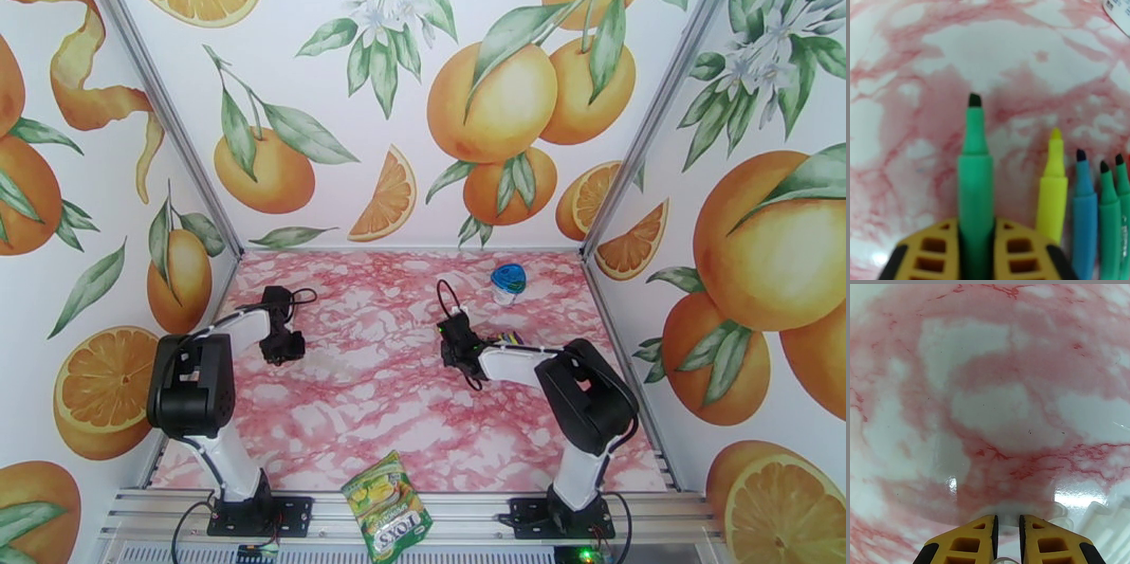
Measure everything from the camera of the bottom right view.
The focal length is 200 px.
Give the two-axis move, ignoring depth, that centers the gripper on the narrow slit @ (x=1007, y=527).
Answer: 0.003 meters to the left / 0.005 meters down
